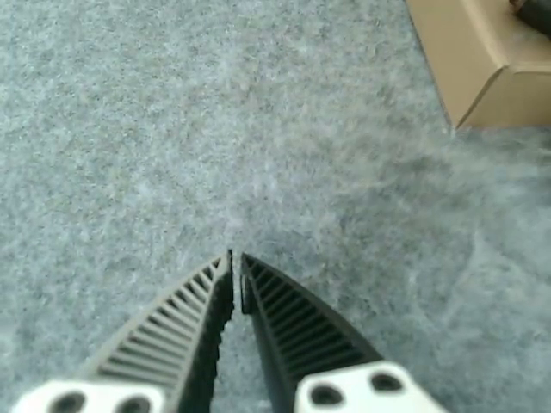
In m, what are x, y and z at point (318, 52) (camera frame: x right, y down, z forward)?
(0.021, -0.077, 0.191)

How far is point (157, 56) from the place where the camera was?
0.630 feet

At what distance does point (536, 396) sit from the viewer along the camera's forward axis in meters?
0.14

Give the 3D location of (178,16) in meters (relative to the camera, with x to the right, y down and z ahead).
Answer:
(-0.049, -0.098, 0.199)

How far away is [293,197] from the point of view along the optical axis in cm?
16.5

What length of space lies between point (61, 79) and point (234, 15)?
91 mm

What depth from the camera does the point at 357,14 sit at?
200 millimetres

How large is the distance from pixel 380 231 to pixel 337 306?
0.116 feet

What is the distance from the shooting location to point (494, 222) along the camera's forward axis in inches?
6.20

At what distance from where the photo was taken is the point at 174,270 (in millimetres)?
158

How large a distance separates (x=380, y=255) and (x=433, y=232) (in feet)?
0.08

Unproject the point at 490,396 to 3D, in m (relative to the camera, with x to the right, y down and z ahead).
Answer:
(0.076, 0.066, 0.137)

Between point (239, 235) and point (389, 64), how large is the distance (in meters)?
0.11

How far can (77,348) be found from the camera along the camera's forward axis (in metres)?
0.15

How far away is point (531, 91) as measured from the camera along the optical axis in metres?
0.15

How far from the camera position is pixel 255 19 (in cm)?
19.5

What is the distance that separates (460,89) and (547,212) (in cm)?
6.2

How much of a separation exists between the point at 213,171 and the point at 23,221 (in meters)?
0.09
